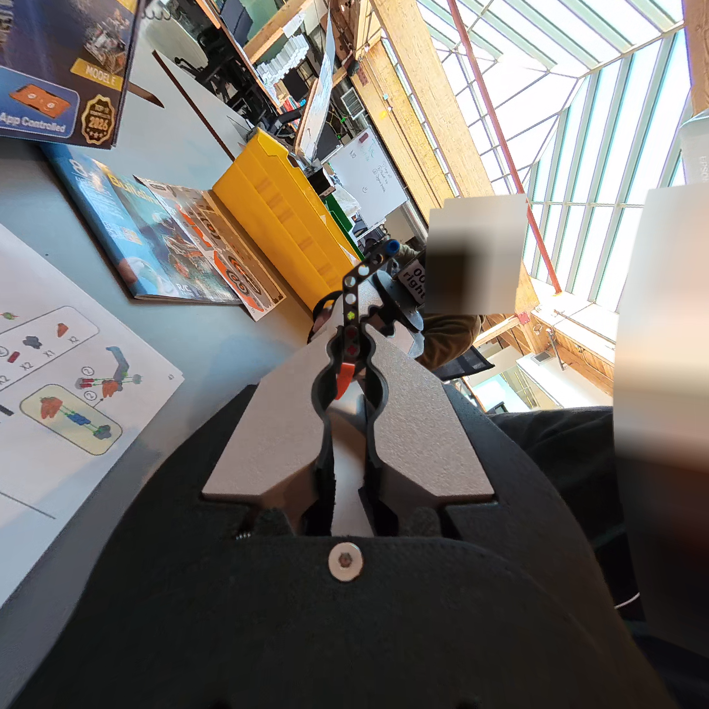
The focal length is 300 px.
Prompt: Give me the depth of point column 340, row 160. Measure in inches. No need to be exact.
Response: 135in

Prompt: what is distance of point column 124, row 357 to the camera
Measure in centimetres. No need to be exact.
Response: 17cm

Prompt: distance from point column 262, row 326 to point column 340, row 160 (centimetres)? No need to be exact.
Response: 381cm

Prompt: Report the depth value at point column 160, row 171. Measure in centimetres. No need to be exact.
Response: 32cm

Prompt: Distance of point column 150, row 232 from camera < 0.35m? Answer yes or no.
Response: yes

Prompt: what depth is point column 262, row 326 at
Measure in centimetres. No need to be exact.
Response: 33cm

